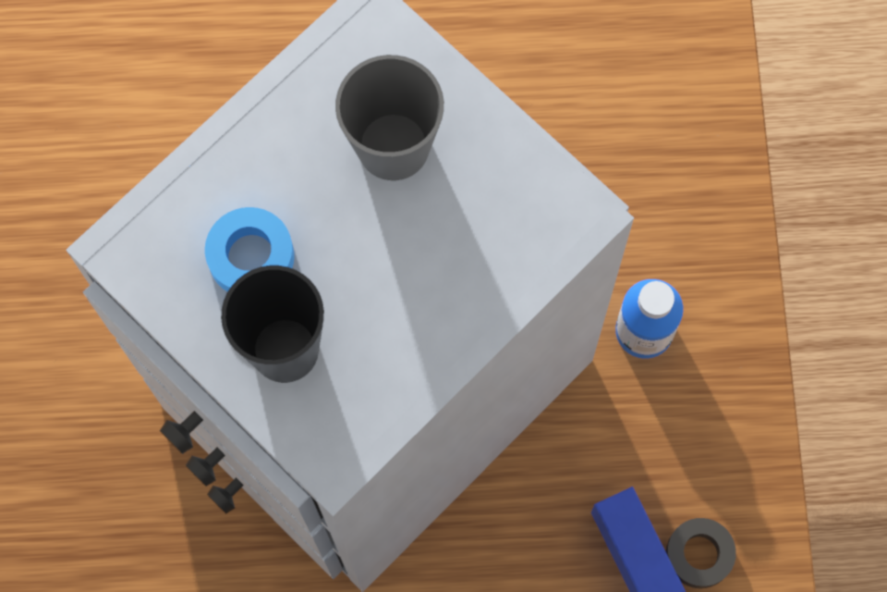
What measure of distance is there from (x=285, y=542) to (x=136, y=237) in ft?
1.474

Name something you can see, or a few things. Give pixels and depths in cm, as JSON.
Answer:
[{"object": "cup", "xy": [390, 114], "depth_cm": 133.3}]

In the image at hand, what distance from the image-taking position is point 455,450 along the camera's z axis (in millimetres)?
1465

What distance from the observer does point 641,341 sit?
1.663 meters

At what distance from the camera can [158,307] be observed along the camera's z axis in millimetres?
1300

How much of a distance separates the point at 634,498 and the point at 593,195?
402 mm

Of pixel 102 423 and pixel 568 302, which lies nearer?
pixel 568 302

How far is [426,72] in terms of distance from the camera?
1.262m

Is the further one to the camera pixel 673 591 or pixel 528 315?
pixel 673 591

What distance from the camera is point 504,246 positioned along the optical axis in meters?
1.311

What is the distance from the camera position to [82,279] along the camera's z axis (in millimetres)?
1741

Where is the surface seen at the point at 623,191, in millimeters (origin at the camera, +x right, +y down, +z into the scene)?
(170, -99, 1761)

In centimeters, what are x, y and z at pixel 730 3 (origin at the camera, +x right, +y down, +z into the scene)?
(27.9, -28.4, 181.3)

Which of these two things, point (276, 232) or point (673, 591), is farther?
point (673, 591)

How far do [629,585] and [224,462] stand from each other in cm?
37.3

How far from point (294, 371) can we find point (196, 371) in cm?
8.5

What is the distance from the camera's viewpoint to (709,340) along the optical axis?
5.644ft

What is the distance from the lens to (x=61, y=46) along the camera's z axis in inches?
71.08
